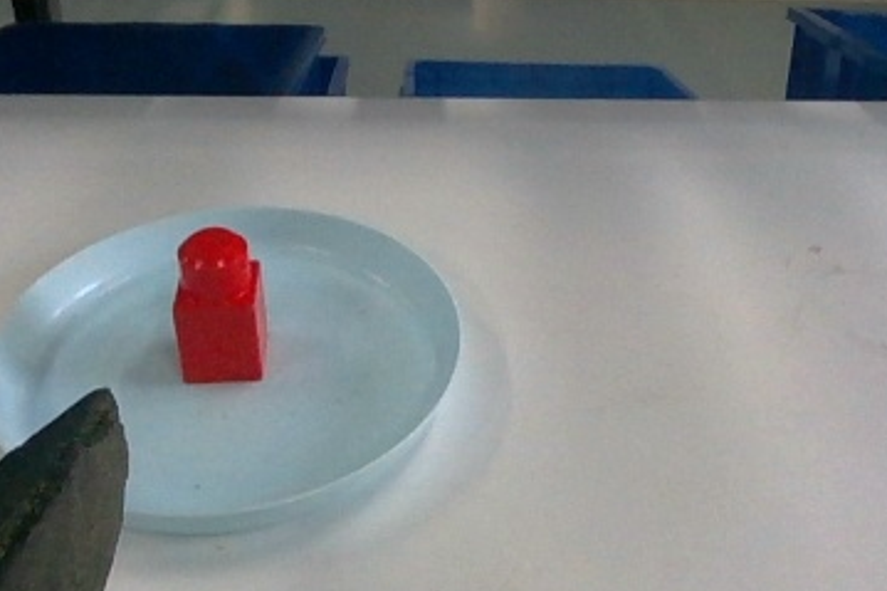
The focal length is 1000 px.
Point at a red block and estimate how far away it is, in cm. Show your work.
Position in the image: (221, 310)
Edge pixels: (219, 228), (219, 382)
Span in the image = 382 − 228 = 154 px
True span ≈ 6.1 cm
Depth = focal length × true span ÷ span in the image = 1000 × 6.1 ÷ 154 = 39.6 cm
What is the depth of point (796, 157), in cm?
57.0
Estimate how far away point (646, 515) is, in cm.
34.3
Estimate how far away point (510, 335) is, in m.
0.422
